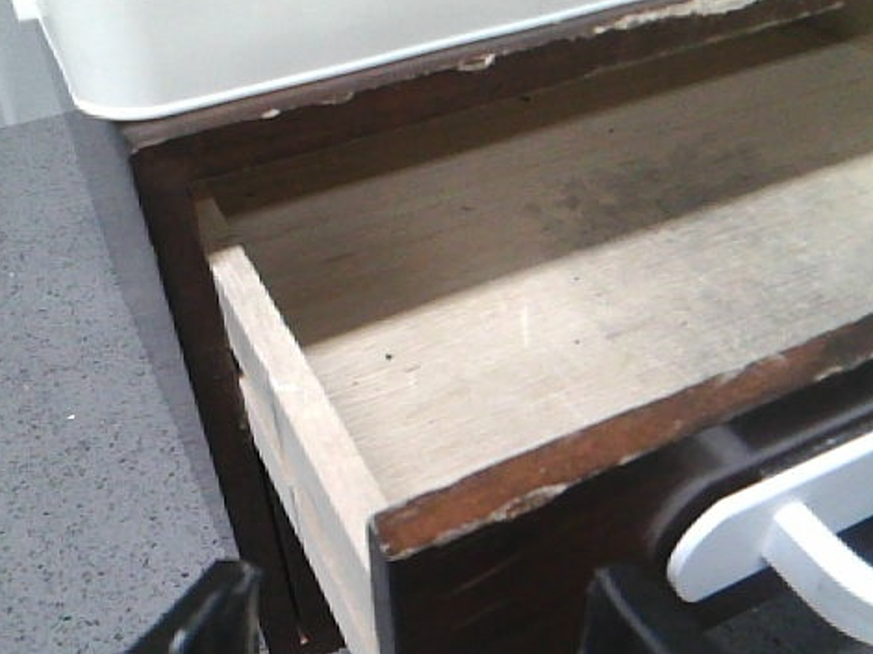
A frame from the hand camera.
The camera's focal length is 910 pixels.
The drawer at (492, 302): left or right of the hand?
right
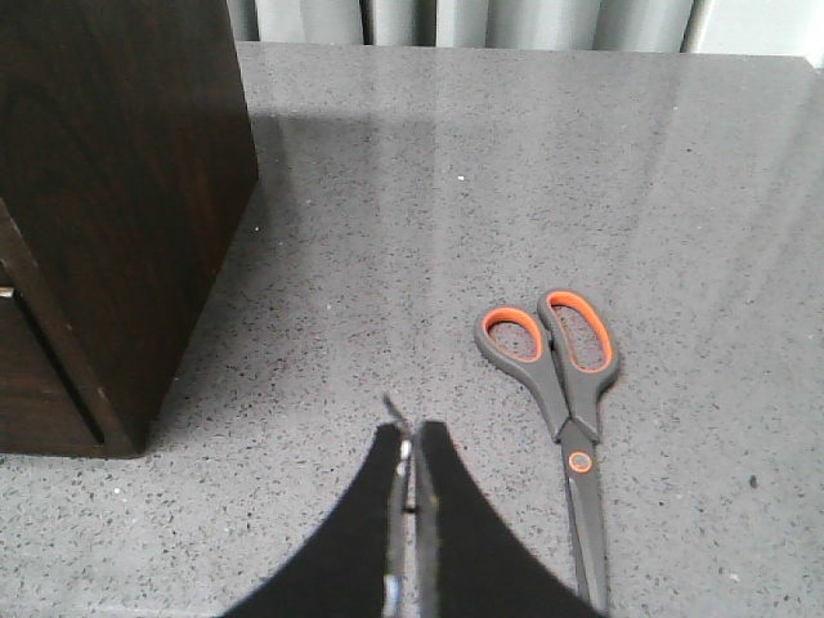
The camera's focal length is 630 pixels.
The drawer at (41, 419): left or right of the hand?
left
